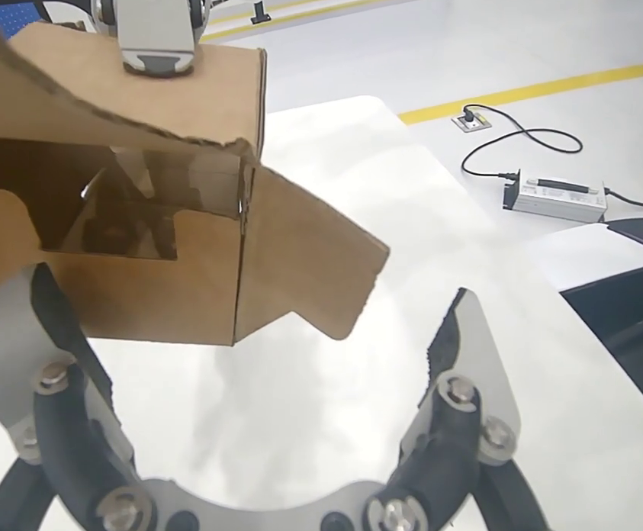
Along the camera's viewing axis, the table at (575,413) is 290 mm out.
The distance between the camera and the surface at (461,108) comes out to 1723 mm.
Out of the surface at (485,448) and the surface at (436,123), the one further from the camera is the surface at (436,123).
